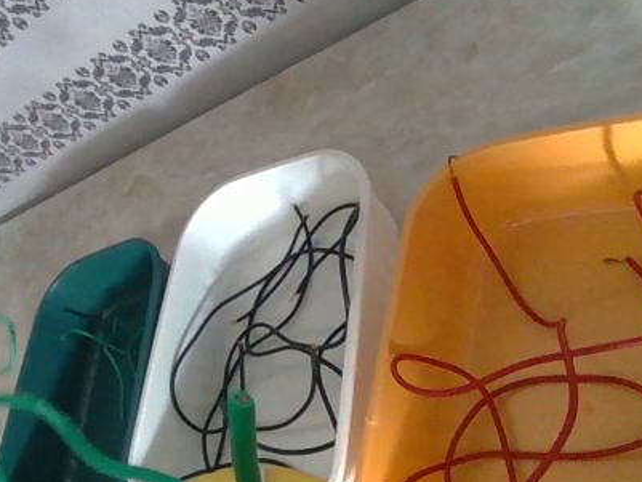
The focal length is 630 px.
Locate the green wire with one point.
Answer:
[244,460]

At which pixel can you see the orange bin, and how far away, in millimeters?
[442,247], 360 millimeters

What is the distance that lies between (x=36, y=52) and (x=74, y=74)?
0.043m

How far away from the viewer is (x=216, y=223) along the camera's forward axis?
472mm

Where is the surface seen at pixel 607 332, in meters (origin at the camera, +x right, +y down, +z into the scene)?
(0.141, 0.046, 0.327)

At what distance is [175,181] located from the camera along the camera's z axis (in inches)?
24.62

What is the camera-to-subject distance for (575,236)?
0.357 meters

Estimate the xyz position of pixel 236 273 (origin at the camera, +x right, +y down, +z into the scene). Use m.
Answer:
(-0.067, 0.025, 0.487)

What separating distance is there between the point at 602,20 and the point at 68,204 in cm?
59.2

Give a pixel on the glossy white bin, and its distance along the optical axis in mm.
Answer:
(375,308), 361 mm

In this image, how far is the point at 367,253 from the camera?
361 millimetres

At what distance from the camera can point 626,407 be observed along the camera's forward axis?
306 mm

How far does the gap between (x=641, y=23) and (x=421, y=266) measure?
20.6 cm

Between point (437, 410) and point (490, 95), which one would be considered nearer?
point (437, 410)

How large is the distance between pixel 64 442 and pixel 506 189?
16.93 inches

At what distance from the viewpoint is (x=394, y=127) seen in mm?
482

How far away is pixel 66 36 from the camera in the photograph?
0.597m

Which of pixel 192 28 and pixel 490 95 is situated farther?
pixel 192 28

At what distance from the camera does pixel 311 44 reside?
60.6 centimetres

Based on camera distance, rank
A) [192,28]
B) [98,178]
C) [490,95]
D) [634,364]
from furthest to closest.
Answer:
1. [98,178]
2. [192,28]
3. [490,95]
4. [634,364]
